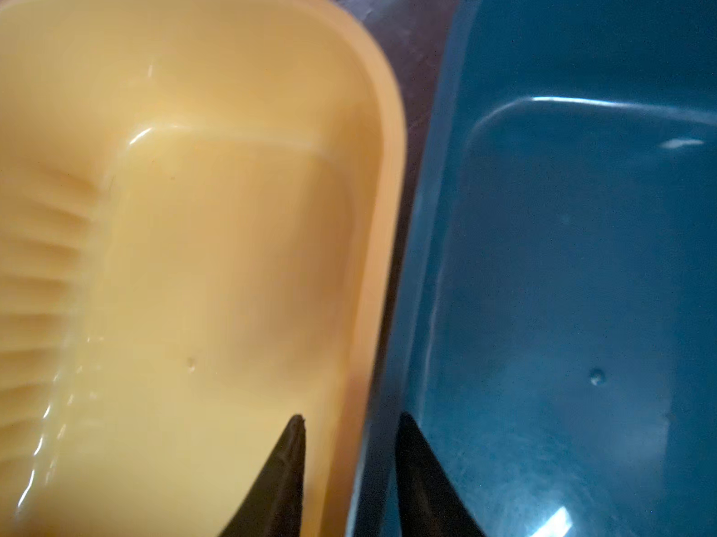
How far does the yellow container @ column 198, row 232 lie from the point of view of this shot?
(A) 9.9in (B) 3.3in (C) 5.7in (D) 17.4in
(C)

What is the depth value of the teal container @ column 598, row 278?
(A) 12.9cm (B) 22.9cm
(A)

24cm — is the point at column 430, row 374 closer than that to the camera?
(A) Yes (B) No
(A)

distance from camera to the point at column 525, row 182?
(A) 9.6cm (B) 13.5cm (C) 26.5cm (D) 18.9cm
(B)

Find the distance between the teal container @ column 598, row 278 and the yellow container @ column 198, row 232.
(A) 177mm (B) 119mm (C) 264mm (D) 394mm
(A)

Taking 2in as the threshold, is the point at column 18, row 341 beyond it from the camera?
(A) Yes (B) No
(A)

